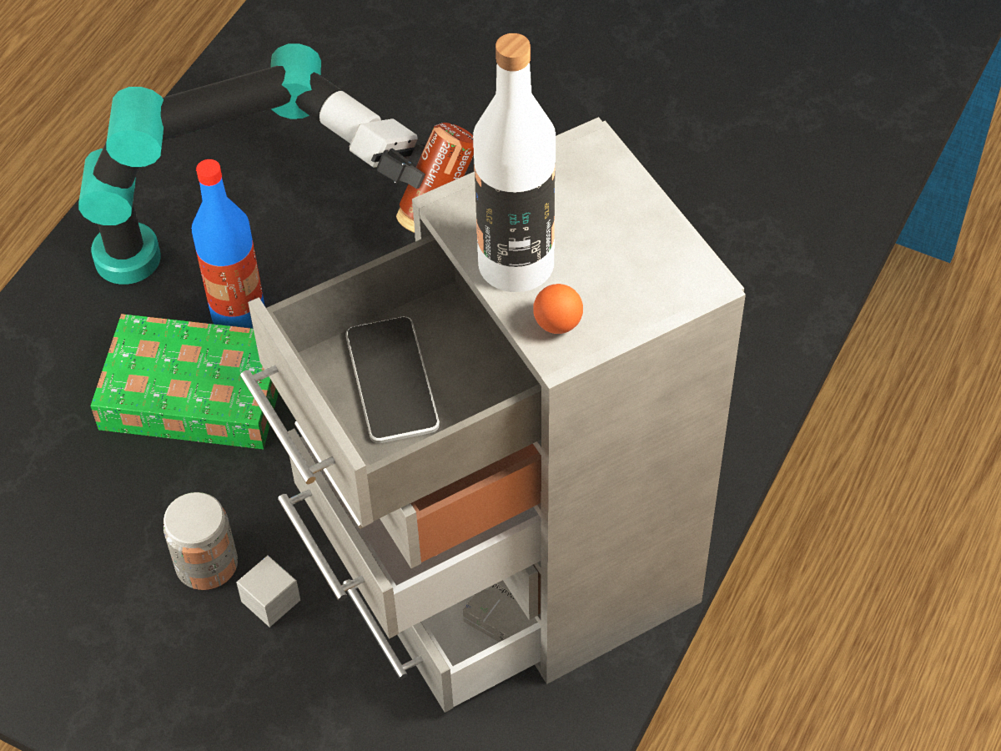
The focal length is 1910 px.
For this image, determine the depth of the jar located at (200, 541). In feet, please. 7.6ft
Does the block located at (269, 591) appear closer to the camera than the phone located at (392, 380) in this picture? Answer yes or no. no
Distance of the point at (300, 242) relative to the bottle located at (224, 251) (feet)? 0.8ft
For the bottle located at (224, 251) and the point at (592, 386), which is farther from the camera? the bottle located at (224, 251)
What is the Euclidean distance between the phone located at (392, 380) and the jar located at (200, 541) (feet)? 1.6ft
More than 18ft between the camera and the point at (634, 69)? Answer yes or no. no
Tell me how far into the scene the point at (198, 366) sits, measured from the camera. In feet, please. 8.4ft
